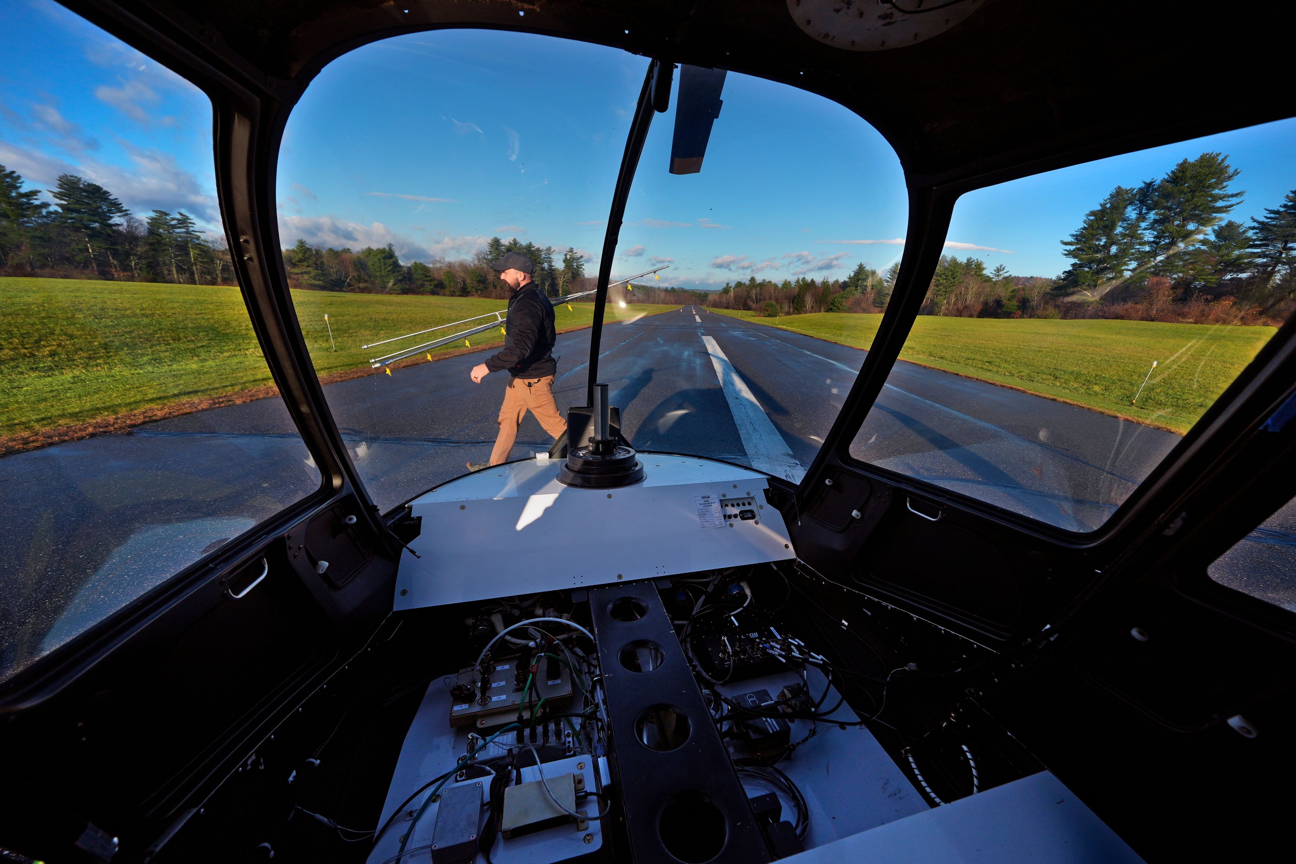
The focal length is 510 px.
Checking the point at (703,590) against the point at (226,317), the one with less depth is the point at (226,317).
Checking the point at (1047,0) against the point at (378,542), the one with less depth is the point at (1047,0).
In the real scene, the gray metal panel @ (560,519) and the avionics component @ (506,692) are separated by 13 in, point to point.
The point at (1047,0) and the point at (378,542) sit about 53 in from each other.
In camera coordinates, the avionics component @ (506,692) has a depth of 38 in.
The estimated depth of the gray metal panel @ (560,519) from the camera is 42 in.
